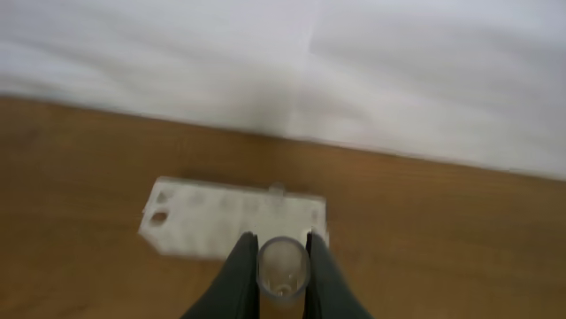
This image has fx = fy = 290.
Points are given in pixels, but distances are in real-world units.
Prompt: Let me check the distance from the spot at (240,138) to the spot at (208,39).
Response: 6.3in.

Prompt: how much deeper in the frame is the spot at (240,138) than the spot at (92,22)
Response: 5.2in.

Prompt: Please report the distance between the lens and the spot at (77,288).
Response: 12.3in.

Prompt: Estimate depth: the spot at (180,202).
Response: 11.3in.

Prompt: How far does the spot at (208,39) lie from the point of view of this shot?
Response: 12.6in.

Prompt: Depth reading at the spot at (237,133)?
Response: 17.7in.

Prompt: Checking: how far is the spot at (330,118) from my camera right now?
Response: 16.1in.

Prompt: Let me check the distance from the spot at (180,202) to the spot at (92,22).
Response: 8.7in.

